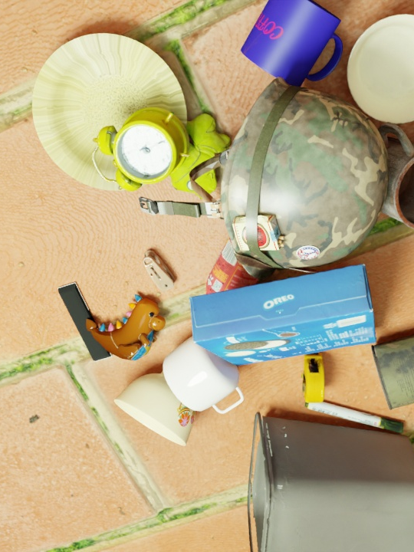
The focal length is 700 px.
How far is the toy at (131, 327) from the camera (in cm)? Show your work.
Edge pixels: (92, 336), (158, 304)
Physical size ≈ 10.1 cm
Size in the image = √((158 - 92)² + (336 - 304)²) = 73 px
Distance = focal length · physical size / size in the image = 700 · 10.1 / 73 = 96.8 cm
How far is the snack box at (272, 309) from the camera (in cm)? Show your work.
Edge pixels: (193, 333), (372, 303)
Physical size ≈ 22.1 cm
Size in the image = √((372 - 193)² + (333 - 303)²) = 181 px
Distance = focal length · physical size / size in the image = 700 · 22.1 / 181 = 85.5 cm
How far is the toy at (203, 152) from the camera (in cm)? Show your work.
Edge pixels: (209, 113), (184, 191)
Physical size ≈ 10.0 cm
Size in the image = √((209 - 184)² + (191 - 113)²) = 82 px
Distance = focal length · physical size / size in the image = 700 · 10.0 / 82 = 85.4 cm
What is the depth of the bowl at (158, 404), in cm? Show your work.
Edge pixels: (118, 396), (186, 444)
Physical size ≈ 11.7 cm
Size in the image = √((186 - 118)² + (444 - 396)²) = 83 px
Distance = focal length · physical size / size in the image = 700 · 11.7 / 83 = 98.7 cm
